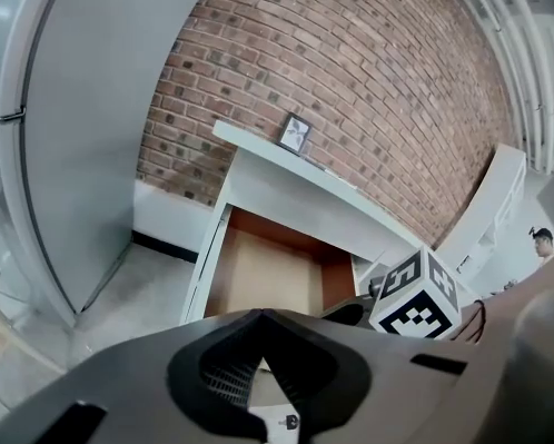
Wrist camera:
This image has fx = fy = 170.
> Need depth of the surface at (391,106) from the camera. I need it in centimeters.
65.2 cm
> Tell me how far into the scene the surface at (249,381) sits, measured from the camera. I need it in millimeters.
77 mm
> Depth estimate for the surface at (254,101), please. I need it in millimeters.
587 mm
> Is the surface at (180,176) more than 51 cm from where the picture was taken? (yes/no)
yes
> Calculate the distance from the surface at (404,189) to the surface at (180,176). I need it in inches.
48.0 in
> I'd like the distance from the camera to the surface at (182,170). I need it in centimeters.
67.0 cm
